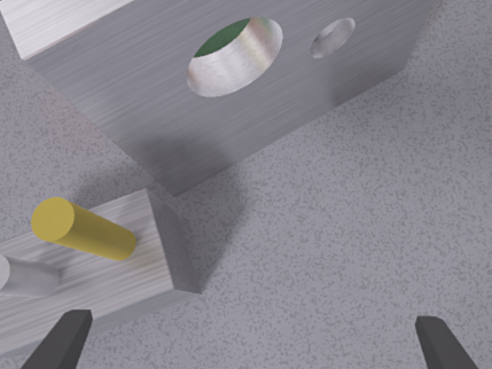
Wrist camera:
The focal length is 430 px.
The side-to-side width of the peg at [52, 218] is 15 millimeters.
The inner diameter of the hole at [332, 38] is 23 millimeters.
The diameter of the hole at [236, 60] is 41 millimeters.
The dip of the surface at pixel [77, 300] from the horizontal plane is 0 deg.
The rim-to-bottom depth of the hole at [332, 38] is 9 millimeters.
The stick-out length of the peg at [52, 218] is 55 millimeters.
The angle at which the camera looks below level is 72 deg.
